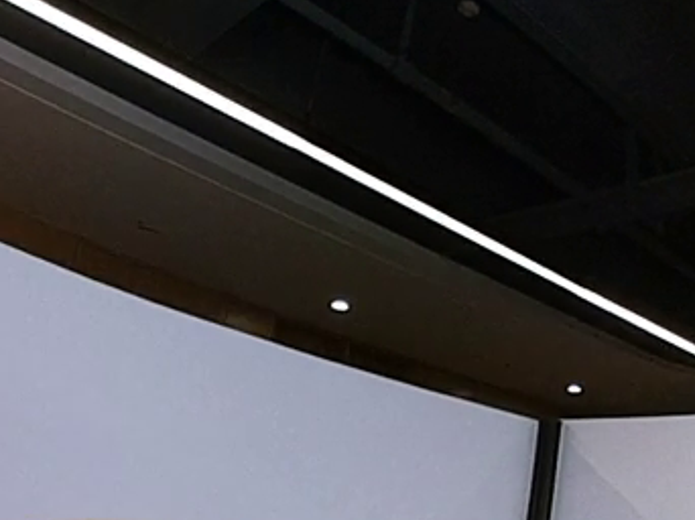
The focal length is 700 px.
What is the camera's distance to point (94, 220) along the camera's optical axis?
11.086 feet

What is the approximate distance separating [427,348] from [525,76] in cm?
228.6

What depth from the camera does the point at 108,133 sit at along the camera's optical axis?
2.493 m

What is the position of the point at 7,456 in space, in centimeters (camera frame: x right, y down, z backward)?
(-34.2, 20.1, -63.0)

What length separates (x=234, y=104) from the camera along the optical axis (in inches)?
87.93

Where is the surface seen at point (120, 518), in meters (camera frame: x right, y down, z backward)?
(-0.245, 0.280, -0.693)

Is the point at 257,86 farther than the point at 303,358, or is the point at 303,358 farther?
the point at 257,86

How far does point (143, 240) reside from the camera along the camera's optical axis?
3.517 metres

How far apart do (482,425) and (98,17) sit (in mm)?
1708

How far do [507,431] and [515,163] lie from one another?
2312mm

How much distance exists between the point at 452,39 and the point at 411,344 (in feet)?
7.911

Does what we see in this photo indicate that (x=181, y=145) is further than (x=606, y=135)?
No

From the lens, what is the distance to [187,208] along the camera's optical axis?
9.941ft

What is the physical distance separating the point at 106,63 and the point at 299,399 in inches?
79.70

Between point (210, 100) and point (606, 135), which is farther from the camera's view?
point (606, 135)

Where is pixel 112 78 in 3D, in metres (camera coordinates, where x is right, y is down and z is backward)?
(-0.893, -0.668, -2.469)

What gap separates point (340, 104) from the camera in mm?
2853

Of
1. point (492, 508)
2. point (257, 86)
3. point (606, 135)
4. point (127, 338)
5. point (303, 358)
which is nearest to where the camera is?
point (127, 338)

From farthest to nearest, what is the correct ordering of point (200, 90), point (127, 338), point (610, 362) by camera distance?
point (610, 362)
point (200, 90)
point (127, 338)

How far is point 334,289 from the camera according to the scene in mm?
3701

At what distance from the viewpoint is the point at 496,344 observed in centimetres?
418.8

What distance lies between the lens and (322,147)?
243.4cm

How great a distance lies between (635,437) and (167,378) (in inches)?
27.85
